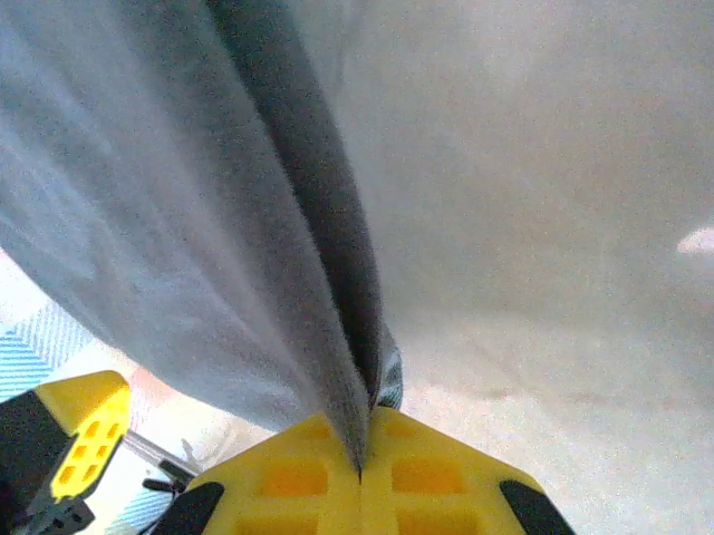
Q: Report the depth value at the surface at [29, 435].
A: 22 cm
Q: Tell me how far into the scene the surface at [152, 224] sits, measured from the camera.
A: 13 cm
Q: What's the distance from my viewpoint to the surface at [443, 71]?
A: 7 cm
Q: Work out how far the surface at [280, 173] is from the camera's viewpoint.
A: 9 cm
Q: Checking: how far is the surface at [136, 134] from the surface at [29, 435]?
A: 20 cm
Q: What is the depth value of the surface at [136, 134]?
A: 10 cm
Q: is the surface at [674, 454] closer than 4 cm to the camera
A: No
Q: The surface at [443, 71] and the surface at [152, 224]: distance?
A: 10 cm
